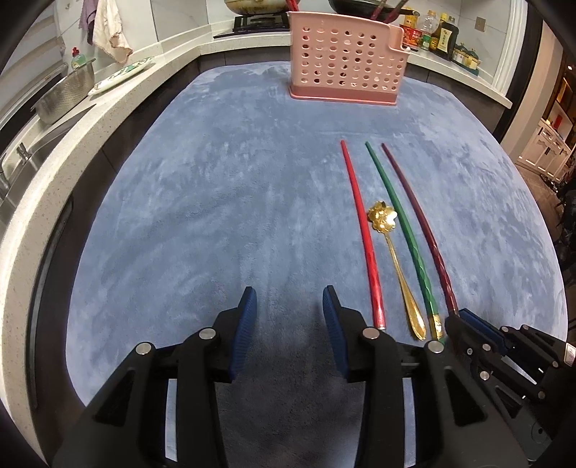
What is the distance between the spot at 250,51 and the soft blue mat located at 234,201, measured point to point?
[1] 63.5 cm
[2] 43.5 cm
1
What is the distance between the spot at 241,125 and the spot at 354,127, measured point to point?
[1] 3.3 cm
[2] 7.0 cm
[3] 14.9 cm
3
What is the distance between the spot at 439,332 and the spot at 273,233, measured point to point?
[1] 15.6 cm
[2] 31.6 cm
1
What is the distance between the spot at 349,117 and the spot at 283,217, measured point to point?
[1] 45.8 cm
[2] 12.5 cm
[3] 19.3 cm
[4] 29.7 cm
3
What's the distance from my viewpoint to the soft blue mat located at 234,201?
[1] 19.6 cm
[2] 9.0 cm
1
